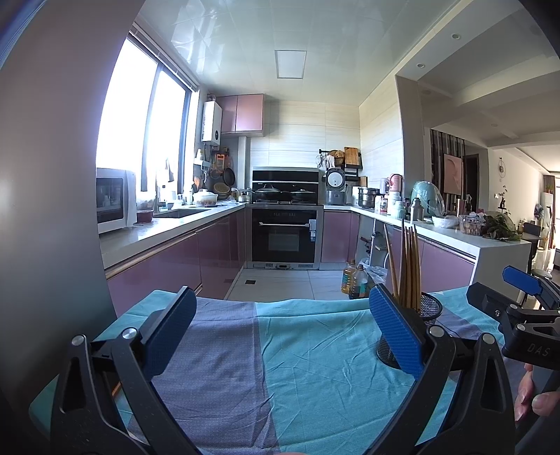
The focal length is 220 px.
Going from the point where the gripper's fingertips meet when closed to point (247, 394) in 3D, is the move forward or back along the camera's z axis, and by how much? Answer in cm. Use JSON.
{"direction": "forward", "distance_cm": 7.7}

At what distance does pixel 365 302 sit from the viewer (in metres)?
0.433

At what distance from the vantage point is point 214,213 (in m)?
1.457

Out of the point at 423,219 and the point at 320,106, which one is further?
the point at 320,106

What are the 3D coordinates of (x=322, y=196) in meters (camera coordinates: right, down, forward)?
(0.533, -0.405, 2.877)

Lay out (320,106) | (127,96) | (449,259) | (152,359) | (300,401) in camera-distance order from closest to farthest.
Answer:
(152,359), (300,401), (449,259), (127,96), (320,106)

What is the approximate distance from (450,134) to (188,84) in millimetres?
4202

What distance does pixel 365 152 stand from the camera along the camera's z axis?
8.890ft

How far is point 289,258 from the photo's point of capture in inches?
102.44

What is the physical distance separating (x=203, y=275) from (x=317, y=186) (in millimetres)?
2058

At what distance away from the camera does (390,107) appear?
5.941 ft

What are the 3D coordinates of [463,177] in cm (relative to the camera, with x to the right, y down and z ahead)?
(334.4, -89.6, 286.9)

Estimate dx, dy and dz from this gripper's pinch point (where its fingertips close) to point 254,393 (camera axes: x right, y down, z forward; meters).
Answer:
(-0.036, 0.177, 0.080)

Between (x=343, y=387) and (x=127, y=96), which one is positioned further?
(x=127, y=96)

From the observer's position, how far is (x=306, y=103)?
278.8 cm

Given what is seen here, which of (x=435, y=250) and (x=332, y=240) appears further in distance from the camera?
(x=332, y=240)

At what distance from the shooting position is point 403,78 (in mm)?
1570

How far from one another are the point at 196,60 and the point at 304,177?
78.95 inches

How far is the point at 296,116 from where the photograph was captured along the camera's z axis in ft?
9.281

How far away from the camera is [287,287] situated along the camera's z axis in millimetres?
2135

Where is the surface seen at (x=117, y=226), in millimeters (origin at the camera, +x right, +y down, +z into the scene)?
(-667, 1, 680)

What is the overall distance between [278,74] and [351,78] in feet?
2.752

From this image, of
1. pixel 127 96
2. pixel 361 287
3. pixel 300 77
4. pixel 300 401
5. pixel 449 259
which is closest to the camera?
pixel 300 401

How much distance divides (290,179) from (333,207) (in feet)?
2.405

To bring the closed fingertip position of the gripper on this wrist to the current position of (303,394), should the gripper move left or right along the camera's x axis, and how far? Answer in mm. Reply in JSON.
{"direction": "right", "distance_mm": 26}

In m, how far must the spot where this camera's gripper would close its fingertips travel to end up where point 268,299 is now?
1.850

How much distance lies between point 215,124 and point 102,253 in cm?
239.9
